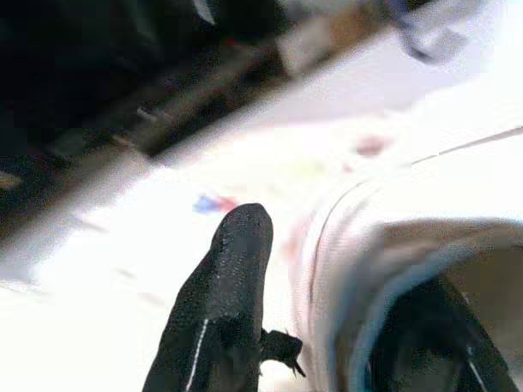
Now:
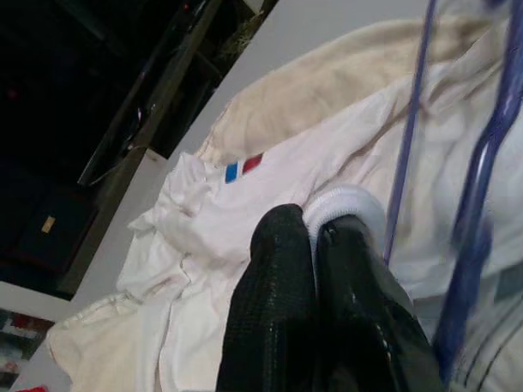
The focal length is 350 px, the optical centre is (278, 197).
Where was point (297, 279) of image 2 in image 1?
on the gripper
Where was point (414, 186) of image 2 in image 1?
hidden
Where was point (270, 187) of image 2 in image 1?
hidden
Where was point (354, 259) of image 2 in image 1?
on the gripper
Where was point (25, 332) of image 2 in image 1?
out of view
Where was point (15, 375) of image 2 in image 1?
out of view
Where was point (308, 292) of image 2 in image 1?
on the gripper
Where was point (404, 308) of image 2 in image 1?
on the gripper
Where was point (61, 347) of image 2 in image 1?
out of view
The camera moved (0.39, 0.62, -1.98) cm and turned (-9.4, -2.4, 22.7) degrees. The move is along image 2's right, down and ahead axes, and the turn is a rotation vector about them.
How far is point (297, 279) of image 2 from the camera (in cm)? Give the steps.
Match in image 1: it moves with the camera, so can't triangulate
Depth by eye ≈ 6.6 cm
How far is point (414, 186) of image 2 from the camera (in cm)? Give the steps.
Match in image 1: hidden, so can't triangulate
Depth by eye ≈ 19.9 cm
